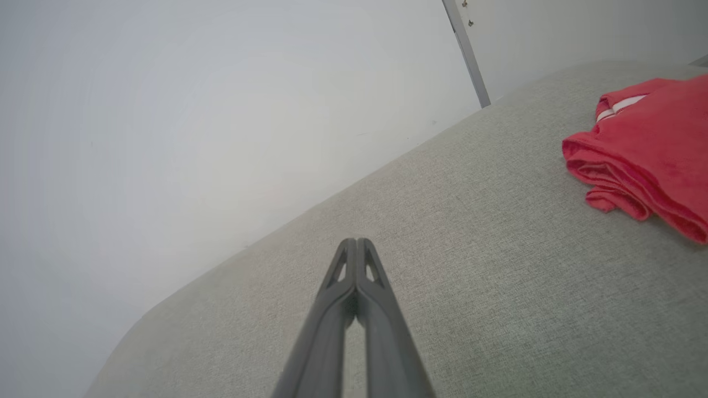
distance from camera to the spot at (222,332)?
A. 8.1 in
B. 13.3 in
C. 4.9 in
B
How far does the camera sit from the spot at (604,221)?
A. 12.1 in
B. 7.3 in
B
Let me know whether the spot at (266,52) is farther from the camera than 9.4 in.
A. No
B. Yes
B
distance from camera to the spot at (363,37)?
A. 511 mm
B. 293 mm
A
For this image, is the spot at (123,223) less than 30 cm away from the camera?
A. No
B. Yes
A
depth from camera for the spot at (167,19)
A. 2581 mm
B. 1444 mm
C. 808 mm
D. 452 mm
D
